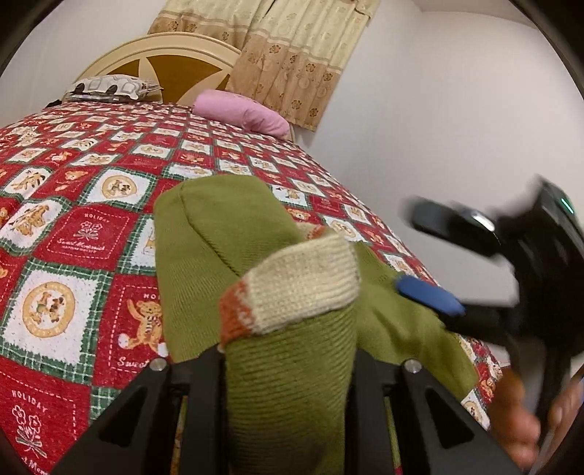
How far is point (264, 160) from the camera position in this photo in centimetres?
60.1

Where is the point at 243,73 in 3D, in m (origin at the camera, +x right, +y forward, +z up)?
(-0.282, 1.161, 1.197)

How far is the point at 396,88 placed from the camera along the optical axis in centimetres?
143.2

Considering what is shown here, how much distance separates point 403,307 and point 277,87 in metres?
1.637

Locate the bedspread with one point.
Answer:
[91, 219]

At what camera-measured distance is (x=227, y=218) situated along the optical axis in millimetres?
160

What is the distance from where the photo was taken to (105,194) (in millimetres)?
207

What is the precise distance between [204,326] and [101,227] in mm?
161

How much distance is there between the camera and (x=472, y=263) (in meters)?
0.955

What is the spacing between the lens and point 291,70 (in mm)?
1232

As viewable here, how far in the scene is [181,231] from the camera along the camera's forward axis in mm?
158

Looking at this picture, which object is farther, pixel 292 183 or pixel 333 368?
pixel 292 183

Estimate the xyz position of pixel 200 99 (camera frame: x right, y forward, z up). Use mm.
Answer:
(-416, 868, 742)

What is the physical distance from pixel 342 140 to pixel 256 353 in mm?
2079

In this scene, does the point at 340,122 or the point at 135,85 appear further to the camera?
the point at 340,122

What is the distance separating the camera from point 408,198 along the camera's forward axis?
1.406 m

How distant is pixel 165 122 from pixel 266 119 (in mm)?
579

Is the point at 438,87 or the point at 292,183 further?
the point at 438,87
